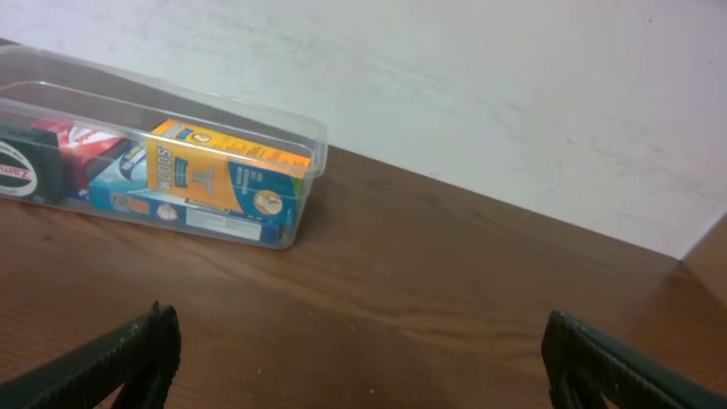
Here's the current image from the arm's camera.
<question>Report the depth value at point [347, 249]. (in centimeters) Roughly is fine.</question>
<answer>40 cm.</answer>
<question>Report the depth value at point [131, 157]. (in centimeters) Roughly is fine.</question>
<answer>31 cm.</answer>
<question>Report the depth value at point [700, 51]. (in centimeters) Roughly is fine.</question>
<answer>50 cm.</answer>
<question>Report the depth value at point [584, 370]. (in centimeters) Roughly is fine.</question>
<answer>8 cm.</answer>
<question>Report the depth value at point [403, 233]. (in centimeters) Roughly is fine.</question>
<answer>46 cm.</answer>
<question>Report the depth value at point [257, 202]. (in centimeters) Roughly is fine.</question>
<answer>33 cm.</answer>
